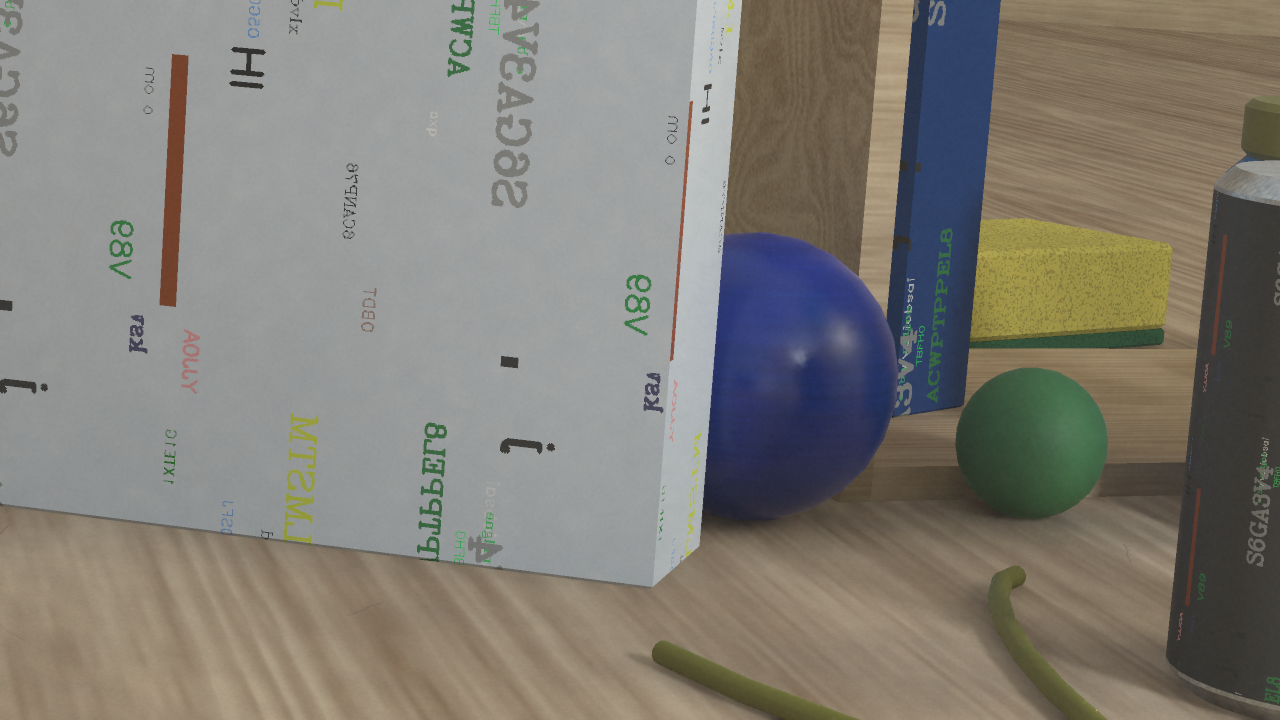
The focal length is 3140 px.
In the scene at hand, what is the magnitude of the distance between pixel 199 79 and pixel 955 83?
26.7cm

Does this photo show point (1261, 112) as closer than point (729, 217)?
Yes

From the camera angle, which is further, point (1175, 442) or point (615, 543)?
point (1175, 442)

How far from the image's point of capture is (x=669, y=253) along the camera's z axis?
0.702 metres

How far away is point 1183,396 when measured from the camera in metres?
0.990

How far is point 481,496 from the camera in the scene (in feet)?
2.363

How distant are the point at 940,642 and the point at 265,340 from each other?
0.172 m

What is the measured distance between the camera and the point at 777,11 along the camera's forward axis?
2.830ft

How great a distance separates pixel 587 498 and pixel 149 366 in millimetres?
109

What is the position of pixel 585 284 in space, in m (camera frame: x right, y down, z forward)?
(-0.012, -0.017, 0.708)

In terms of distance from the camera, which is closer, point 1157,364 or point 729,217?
point 729,217

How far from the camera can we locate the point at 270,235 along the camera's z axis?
0.724 metres

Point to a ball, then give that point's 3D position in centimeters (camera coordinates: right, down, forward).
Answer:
(793, 379), at (3.7, 0.5, 76.0)

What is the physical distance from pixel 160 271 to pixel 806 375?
6.18 inches

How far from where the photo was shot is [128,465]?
2.428ft

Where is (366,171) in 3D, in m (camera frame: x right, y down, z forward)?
(-0.062, -0.043, 0.716)

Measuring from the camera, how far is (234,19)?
71.9 centimetres

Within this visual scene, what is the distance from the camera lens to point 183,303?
731 millimetres
